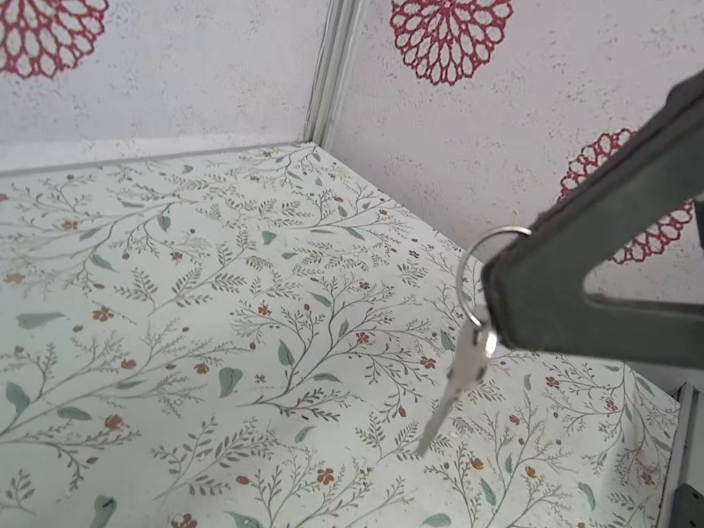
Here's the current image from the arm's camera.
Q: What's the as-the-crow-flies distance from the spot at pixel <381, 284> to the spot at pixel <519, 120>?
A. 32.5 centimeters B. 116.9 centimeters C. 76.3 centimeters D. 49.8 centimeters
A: A
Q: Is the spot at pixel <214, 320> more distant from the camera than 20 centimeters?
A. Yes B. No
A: A
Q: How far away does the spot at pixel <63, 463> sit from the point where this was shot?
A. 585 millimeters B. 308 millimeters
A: B
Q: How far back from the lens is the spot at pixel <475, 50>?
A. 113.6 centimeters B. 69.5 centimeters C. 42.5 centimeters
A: B
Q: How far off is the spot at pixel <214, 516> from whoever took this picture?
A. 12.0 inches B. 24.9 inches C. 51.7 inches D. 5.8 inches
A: A
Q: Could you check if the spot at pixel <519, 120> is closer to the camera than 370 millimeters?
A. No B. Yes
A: A
